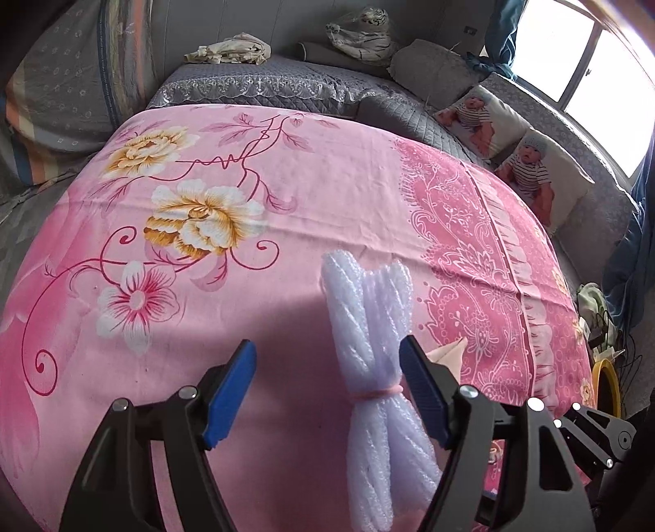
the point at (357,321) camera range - 122 mm
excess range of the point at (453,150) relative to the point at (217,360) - 649 mm
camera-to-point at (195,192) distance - 181 mm
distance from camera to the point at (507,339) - 179 mm
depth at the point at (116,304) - 118 mm
